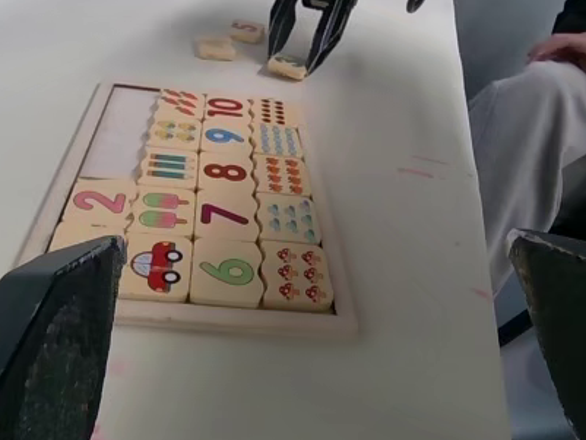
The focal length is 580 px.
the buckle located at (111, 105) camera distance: no buckle in view
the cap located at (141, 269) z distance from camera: no cap visible
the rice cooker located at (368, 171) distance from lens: can't see any rice cooker
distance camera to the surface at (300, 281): 9.1 inches
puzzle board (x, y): (193, 313)
